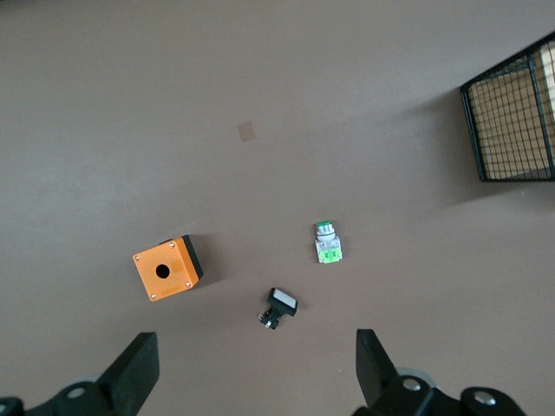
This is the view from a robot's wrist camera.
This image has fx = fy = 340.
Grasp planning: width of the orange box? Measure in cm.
8.8 centimeters
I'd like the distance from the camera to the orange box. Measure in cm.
50.1 centimeters
